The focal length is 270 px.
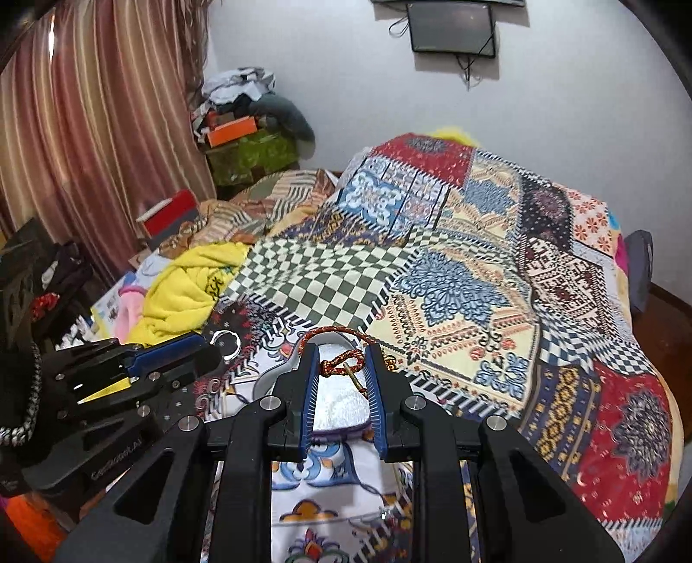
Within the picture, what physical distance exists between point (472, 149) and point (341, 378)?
2.275ft

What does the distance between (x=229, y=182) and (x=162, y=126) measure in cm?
65.1

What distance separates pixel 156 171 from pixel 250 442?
6.261 feet

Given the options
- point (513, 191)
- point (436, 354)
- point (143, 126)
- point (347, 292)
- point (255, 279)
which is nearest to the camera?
point (436, 354)

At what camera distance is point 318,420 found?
7.42 inches

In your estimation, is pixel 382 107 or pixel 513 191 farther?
pixel 382 107

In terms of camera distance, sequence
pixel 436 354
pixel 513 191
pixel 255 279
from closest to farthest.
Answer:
pixel 436 354
pixel 255 279
pixel 513 191

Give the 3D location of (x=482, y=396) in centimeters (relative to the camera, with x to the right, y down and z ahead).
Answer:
(12.2, 9.3, 18.8)

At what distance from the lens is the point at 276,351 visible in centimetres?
26.3

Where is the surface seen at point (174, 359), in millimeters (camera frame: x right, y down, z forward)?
(-93, 42, 128)

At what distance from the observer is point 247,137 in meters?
1.28

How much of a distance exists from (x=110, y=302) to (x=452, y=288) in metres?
1.00

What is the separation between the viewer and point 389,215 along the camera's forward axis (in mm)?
524

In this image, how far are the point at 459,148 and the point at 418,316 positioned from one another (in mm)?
578

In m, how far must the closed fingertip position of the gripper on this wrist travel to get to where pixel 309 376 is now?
0.04

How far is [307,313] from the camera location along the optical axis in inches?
11.48

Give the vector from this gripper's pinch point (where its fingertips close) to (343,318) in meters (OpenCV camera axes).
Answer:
(0.006, -0.003, 0.152)

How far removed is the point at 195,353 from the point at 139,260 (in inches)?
48.86

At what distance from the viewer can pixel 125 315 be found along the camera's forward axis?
53.4 centimetres

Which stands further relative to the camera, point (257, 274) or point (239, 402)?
point (257, 274)

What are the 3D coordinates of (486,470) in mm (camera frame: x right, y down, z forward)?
(40, 49, 51)

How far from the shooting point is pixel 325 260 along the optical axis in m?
0.33

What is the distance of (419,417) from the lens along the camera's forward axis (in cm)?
7.1

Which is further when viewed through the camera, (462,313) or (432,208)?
(432,208)

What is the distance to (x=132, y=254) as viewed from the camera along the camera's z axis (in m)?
1.32

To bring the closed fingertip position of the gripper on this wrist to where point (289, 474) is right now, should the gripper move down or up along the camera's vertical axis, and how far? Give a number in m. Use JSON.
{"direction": "down", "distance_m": 0.114}

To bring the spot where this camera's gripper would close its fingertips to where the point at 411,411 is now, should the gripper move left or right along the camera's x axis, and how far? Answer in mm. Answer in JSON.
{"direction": "right", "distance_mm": 22}
